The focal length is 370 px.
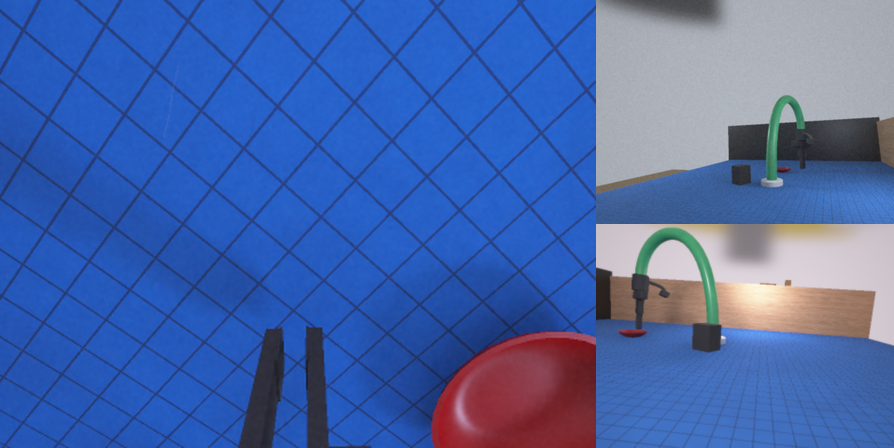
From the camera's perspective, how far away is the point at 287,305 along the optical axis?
0.558ft

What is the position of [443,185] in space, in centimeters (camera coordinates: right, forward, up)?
(6.1, 15.3, 1.4)

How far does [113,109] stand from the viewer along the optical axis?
5.94 inches

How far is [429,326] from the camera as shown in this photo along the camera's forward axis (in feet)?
0.558

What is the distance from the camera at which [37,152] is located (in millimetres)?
156

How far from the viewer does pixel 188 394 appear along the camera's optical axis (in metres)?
0.185

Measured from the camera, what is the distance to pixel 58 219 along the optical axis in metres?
0.163

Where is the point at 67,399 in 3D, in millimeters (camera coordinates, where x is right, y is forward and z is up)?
(-119, 188, -93)

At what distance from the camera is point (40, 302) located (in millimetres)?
174

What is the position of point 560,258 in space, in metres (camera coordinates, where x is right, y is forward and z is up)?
(0.119, 0.159, -0.017)

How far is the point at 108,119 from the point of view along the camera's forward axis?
0.152 metres

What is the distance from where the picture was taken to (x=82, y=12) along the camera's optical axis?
143 millimetres
